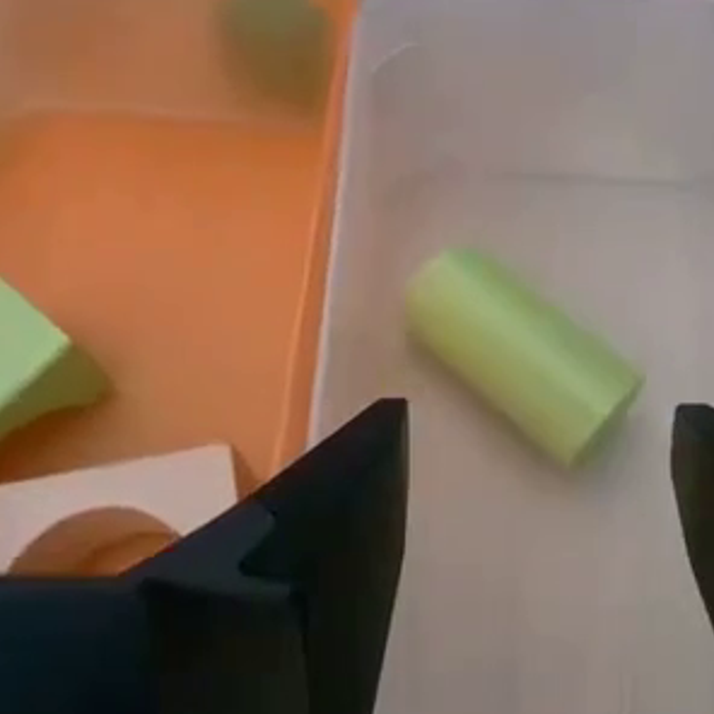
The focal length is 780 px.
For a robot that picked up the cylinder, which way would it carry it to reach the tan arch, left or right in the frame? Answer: Left
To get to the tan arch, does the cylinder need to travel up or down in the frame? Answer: Down
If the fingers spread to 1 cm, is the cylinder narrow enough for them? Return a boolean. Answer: False
